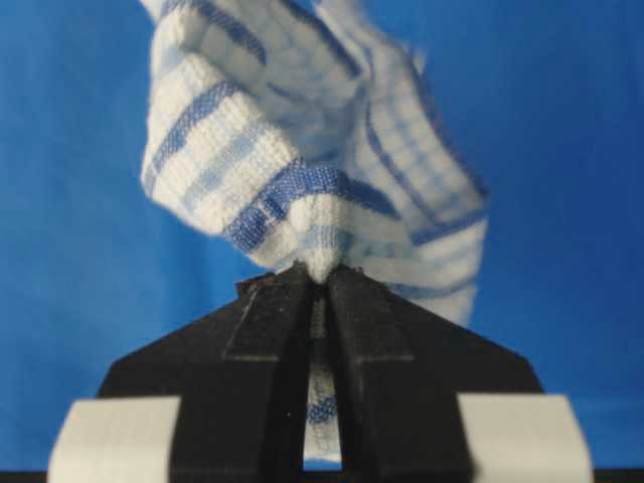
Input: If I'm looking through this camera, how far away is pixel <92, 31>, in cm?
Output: Around 40.6 cm.
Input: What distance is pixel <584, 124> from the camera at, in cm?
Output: It's 38.7 cm away.
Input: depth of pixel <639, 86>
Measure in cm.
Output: About 38.8 cm from the camera.
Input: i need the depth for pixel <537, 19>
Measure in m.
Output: I'd say 0.395 m.
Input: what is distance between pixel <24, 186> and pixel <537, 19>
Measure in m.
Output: I get 0.329 m.
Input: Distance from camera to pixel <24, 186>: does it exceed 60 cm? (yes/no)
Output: No
